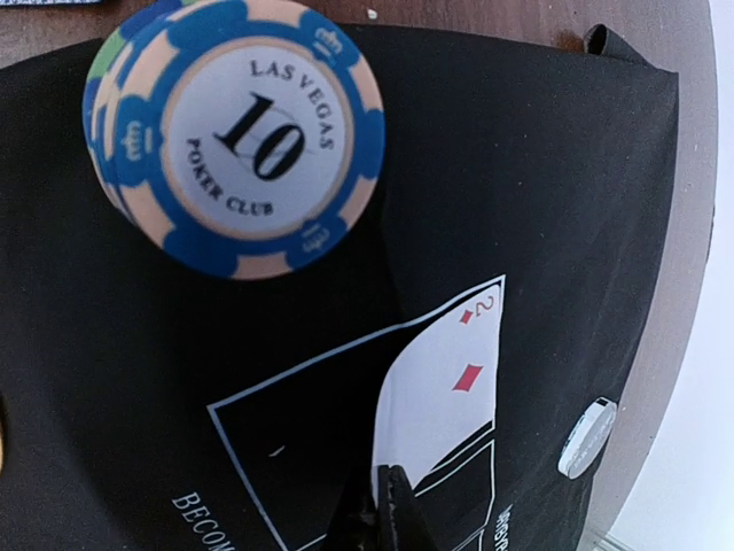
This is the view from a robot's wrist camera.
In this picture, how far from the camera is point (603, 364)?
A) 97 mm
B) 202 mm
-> B
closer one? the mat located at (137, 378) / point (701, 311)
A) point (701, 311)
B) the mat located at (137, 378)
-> B
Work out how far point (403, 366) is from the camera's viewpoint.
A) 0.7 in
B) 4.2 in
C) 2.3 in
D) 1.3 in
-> B
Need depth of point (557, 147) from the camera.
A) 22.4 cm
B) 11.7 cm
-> B
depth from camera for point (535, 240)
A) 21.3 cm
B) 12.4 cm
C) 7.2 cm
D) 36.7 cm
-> B
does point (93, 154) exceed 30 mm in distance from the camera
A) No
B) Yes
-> B
